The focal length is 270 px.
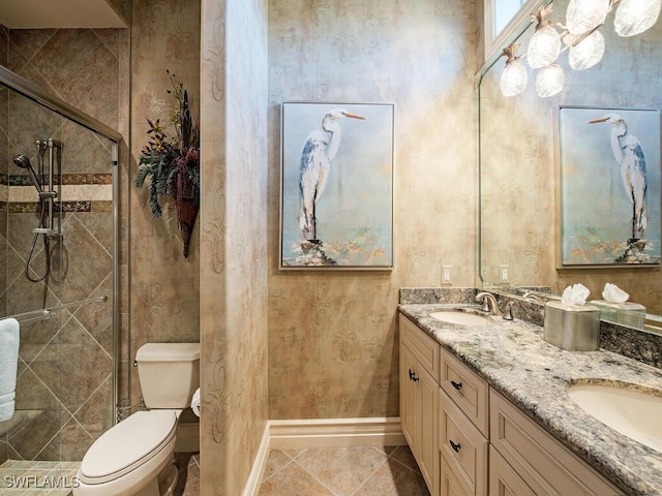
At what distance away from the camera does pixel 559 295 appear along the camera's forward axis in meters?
1.24

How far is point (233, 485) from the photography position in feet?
3.55

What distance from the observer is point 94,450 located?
3.96ft

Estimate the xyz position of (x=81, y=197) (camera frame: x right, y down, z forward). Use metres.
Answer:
(-1.57, -0.32, 1.69)

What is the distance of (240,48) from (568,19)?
141 cm

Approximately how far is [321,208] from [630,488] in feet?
5.19

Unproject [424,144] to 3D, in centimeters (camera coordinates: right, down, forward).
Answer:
(63, -70, 183)

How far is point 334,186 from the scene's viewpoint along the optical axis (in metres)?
1.77

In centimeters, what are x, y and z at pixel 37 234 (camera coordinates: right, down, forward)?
(-166, -8, 152)

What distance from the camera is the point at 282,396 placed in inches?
70.1

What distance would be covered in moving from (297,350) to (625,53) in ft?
6.67

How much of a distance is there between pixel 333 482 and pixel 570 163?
6.52 ft

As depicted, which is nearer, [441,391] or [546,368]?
[546,368]

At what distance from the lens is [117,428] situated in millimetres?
1360

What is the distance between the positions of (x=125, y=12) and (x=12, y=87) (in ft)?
2.99

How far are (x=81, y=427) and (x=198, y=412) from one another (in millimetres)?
1216

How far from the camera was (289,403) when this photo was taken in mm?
1779

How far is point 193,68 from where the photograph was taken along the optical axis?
5.92ft

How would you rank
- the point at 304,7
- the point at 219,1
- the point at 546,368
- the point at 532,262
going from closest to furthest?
the point at 546,368 < the point at 219,1 < the point at 532,262 < the point at 304,7

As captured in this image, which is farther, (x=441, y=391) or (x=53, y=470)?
(x=53, y=470)

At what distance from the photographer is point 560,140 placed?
1.21m

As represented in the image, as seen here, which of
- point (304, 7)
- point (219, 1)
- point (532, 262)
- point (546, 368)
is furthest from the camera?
point (304, 7)
